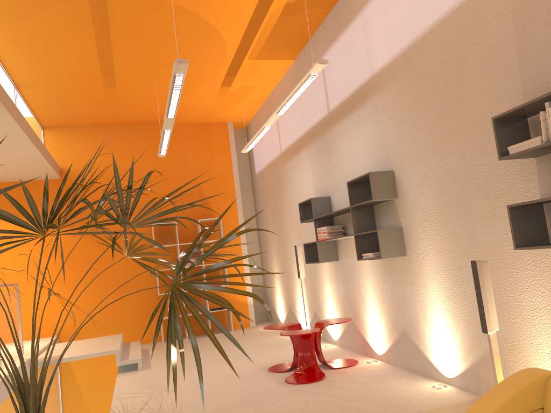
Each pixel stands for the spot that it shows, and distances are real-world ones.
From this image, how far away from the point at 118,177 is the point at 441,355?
9.69ft

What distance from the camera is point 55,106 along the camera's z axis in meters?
7.25

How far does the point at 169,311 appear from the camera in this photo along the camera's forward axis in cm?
245

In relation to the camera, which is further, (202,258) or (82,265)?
(82,265)

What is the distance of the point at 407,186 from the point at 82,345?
5.01m

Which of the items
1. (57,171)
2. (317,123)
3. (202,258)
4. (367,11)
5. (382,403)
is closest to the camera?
(202,258)

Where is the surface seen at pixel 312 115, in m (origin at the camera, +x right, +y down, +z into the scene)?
(0.48, -1.17, 6.14)

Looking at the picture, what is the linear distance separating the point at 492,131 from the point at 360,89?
1.93 m

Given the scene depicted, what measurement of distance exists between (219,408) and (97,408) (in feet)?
15.8

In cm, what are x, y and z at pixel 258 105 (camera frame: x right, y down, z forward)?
(-30, -177, 835)

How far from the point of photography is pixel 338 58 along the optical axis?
17.3 ft

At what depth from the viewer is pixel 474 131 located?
3.33 meters

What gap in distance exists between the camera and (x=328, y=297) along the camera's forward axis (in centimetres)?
615

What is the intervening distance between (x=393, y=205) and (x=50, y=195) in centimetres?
608

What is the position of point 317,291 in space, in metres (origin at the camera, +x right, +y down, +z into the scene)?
(0.57, 1.17, 6.52)

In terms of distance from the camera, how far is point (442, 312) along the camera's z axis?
3.87m

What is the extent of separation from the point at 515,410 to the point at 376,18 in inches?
136

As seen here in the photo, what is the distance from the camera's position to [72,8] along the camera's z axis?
4.72m

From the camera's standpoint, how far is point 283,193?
757cm

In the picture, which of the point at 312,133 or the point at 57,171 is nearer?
the point at 312,133

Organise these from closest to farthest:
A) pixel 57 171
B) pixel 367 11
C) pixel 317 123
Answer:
pixel 367 11, pixel 317 123, pixel 57 171

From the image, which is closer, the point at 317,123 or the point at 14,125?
the point at 14,125

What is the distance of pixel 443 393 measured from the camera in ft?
12.0
